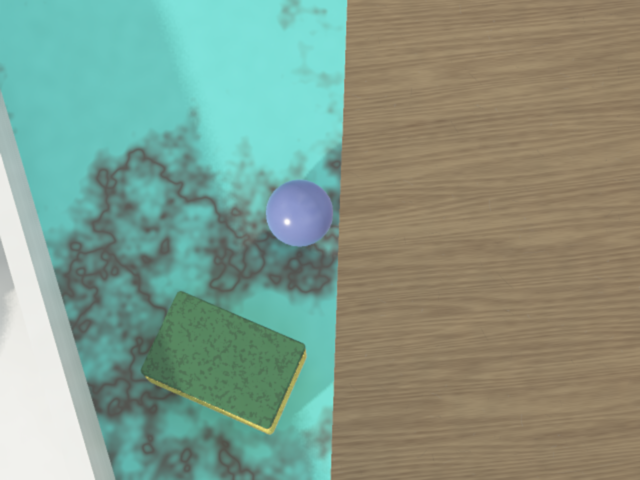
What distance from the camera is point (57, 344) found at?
2.272 feet

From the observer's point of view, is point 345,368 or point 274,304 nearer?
point 274,304

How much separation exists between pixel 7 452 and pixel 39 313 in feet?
0.35

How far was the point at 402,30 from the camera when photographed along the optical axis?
5.571 feet

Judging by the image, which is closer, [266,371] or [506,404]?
[266,371]

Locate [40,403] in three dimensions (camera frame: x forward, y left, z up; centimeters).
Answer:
(75.0, 17.6, -10.3)

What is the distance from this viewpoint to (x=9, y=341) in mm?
760

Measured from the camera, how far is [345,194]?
1.64m

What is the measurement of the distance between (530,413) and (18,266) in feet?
3.27

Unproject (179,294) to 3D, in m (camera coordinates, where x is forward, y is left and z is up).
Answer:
(0.729, 0.086, -0.033)

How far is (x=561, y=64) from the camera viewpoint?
5.524ft

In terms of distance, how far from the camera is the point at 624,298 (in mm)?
1598

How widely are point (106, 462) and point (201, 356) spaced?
0.09 metres

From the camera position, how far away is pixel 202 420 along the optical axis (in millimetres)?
749

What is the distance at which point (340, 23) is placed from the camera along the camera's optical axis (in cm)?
81.7

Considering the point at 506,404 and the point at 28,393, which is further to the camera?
the point at 506,404

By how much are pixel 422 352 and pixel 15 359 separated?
891 millimetres
